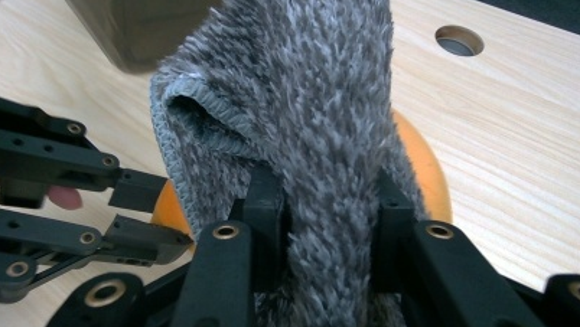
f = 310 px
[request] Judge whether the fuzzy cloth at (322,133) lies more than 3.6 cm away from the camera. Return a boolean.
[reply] true
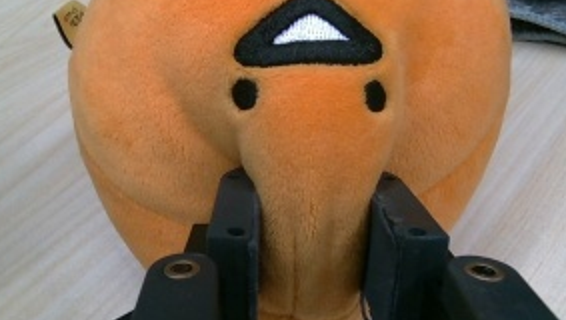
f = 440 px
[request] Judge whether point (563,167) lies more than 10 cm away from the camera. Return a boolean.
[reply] true
